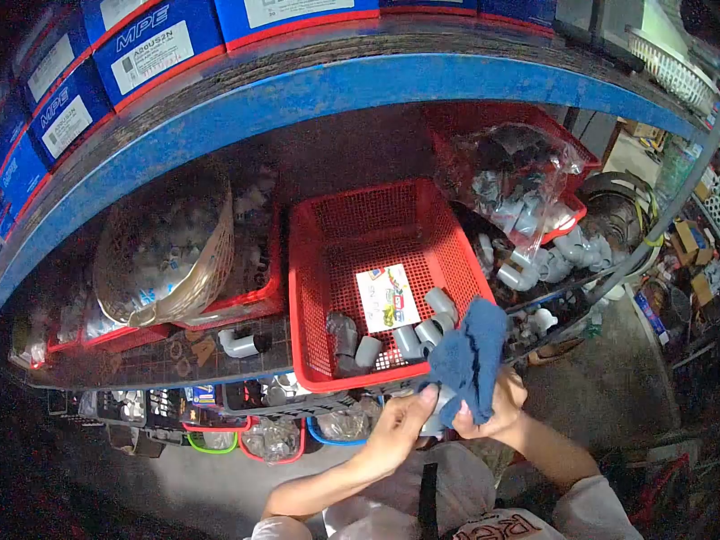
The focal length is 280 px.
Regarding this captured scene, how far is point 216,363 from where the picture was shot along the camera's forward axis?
1.469ft

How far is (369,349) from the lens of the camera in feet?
1.33

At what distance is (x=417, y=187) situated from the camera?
21.28 inches

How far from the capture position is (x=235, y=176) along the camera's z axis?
1.528ft

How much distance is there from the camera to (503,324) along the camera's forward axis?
19.8 cm

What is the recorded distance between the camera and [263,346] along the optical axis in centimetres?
45.2

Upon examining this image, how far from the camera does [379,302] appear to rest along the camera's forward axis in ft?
1.56

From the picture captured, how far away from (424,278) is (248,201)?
0.35 m

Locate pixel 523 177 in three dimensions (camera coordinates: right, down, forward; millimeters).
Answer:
(230, -133, 325)

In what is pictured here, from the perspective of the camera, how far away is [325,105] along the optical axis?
12.3cm

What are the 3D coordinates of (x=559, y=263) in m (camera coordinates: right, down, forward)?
(0.392, -0.014, 0.441)

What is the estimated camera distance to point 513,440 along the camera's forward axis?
0.714ft

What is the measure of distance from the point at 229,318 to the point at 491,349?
1.470ft

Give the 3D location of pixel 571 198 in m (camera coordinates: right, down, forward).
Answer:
(0.473, -0.165, 0.472)
